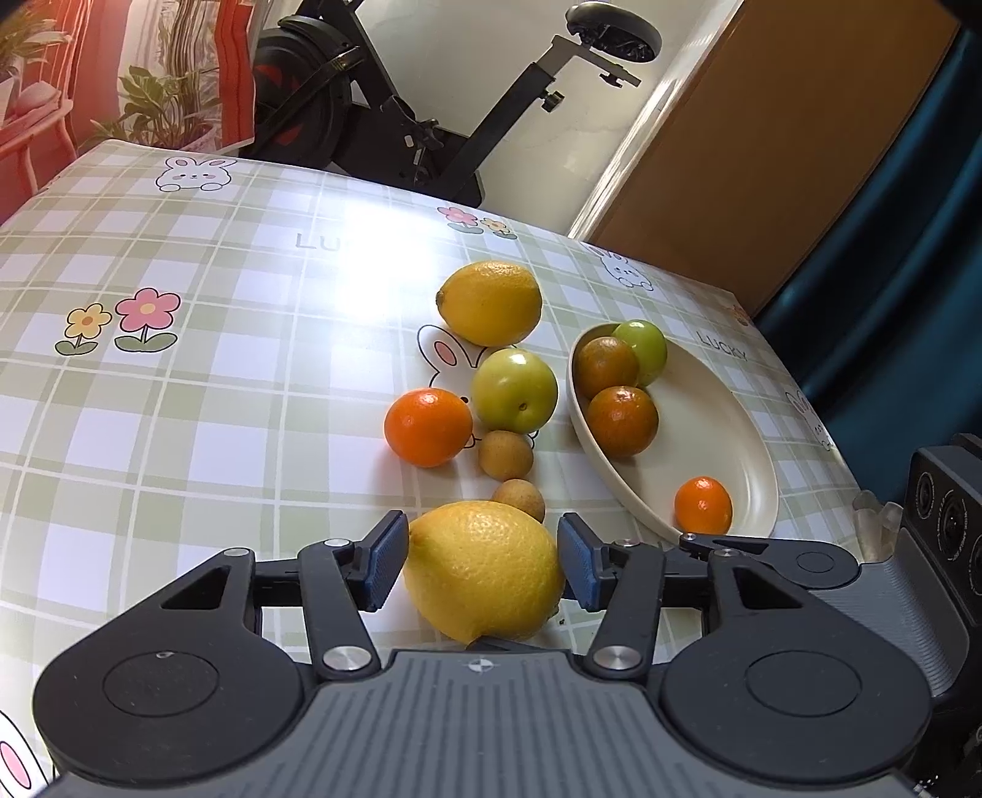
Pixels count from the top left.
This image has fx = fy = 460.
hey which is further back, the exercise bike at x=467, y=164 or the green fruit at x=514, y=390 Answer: exercise bike
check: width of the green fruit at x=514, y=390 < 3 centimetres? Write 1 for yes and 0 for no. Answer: 0
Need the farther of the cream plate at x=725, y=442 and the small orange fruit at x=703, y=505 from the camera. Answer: cream plate
